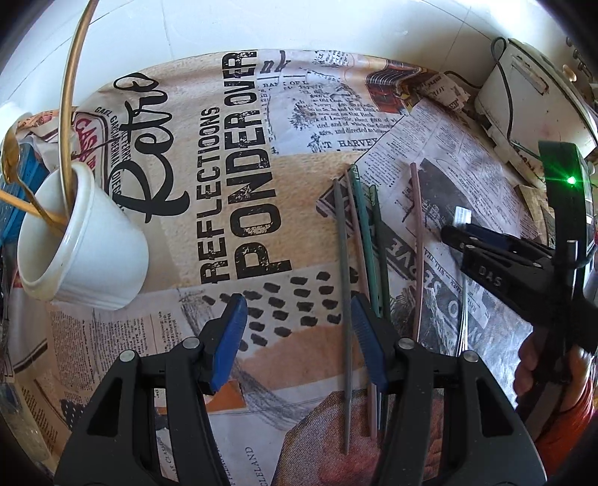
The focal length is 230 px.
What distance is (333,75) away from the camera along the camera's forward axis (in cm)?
27.2

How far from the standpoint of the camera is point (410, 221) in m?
0.199

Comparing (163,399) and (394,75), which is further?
(394,75)

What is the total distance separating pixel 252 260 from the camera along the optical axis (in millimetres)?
173

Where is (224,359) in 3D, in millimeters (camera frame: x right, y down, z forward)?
(-29, 47, 79)

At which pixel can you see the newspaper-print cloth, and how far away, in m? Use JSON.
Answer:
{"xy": [224, 168], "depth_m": 0.202}

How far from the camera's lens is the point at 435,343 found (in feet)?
0.520

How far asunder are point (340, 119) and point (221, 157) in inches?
5.59

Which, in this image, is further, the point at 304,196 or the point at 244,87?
the point at 244,87

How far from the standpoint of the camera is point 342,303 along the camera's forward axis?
0.166 meters

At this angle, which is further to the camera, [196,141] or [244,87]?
[244,87]

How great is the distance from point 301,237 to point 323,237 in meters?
0.018

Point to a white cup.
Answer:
(84, 243)

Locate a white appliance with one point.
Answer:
[523, 93]

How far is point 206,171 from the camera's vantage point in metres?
0.199

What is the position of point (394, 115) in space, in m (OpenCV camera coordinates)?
(0.128, -0.169, 0.259)

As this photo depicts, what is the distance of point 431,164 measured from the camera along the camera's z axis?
0.228 meters

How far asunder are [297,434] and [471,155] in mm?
396

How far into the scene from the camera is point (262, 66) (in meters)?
0.226

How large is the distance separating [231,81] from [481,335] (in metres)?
0.425
